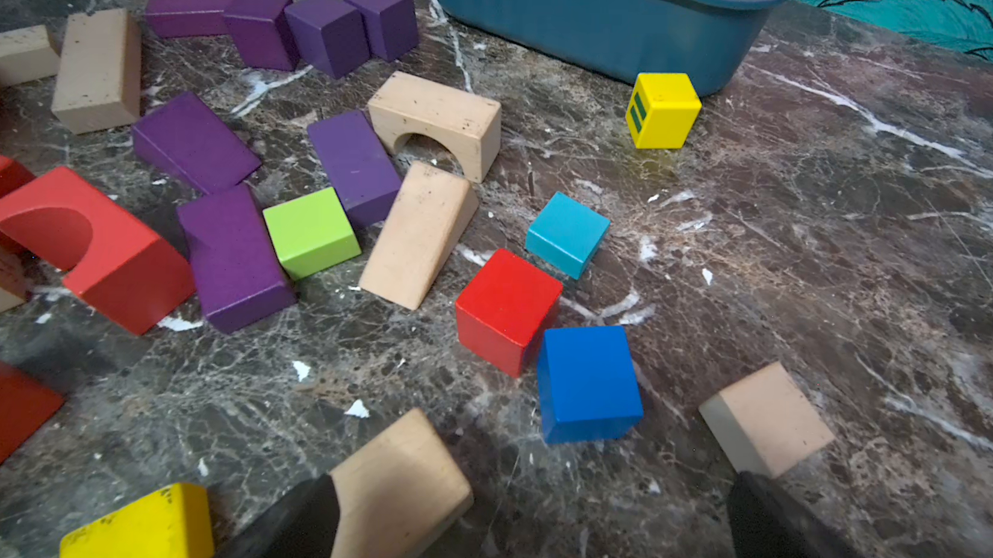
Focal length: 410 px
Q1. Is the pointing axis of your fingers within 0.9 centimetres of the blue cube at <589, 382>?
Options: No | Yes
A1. No

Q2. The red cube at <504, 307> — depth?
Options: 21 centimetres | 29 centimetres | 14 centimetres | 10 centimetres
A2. 14 centimetres

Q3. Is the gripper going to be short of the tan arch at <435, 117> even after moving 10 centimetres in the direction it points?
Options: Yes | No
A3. Yes

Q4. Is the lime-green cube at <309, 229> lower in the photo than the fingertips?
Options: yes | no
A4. no

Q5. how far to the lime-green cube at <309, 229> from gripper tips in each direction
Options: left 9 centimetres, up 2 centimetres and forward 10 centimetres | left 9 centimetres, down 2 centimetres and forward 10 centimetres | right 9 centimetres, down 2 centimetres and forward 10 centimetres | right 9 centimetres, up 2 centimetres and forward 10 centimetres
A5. left 9 centimetres, up 2 centimetres and forward 10 centimetres

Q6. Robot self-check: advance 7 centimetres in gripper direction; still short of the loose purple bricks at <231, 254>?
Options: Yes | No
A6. Yes

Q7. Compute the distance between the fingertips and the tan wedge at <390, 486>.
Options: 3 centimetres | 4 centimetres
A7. 4 centimetres

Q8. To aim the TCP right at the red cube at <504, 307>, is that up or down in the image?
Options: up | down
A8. up

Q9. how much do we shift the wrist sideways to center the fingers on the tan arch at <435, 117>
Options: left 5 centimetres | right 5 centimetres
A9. left 5 centimetres

